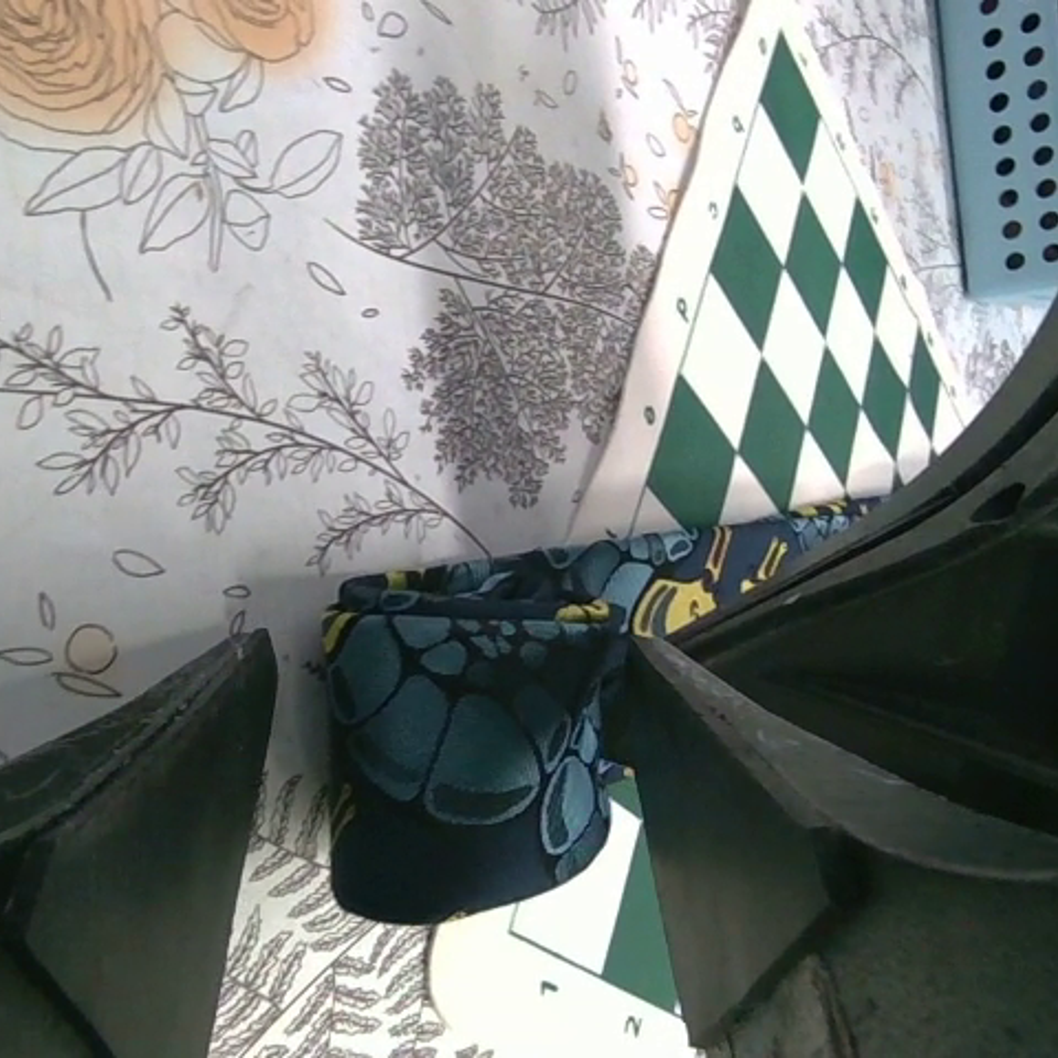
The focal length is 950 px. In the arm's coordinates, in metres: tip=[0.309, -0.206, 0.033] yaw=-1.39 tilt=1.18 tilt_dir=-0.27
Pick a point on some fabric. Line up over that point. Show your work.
Fabric: pixel (474, 649)
Going straight down, the gripper lands at: (435, 658)
Error right in the picture ≈ -0.004 m
Error up in the picture ≈ 0.002 m
Picture right, in the arm's axes = (cos(yaw), sin(yaw)) = (cos(-1.39), sin(-1.39)) = (0.180, -0.984)
Picture up, in the arm's axes = (-sin(yaw), cos(yaw)) = (0.984, 0.180)
Move = error right * picture right + error up * picture up = -0.004 * (0.180, -0.984) + 0.002 * (0.984, 0.180) = (0.001, 0.004) m
Goal = tip + move = (0.309, -0.206) + (0.001, 0.004) = (0.310, -0.202) m
Length of the move = sqrt(0.001^2 + 0.004^2) = 0.004 m
Already lined up (within 0.02 m)? 0.004 < 0.02, so yes
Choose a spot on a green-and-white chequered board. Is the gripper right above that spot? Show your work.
Green-and-white chequered board: pixel (792, 375)
Going straight down, the gripper lands at: (435, 658)
Error right in the picture ≈ 0.187 m
Error up in the picture ≈ 0.090 m
Picture right, in the arm's axes = (cos(yaw), sin(yaw)) = (cos(-1.39), sin(-1.39)) = (0.180, -0.984)
Picture up, in the arm's axes = (-sin(yaw), cos(yaw)) = (0.984, 0.180)
Move = error right * picture right + error up * picture up = 0.187 * (0.180, -0.984) + 0.090 * (0.984, 0.180) = (0.122, -0.168) m
Goal = tip + move = (0.309, -0.206) + (0.122, -0.168) = (0.431, -0.374) m
Length of the move = sqrt(0.122^2 + (-0.168)^2) = 0.208 m
Lined up (within 0.02 m)? 0.208 >= 0.02, so no
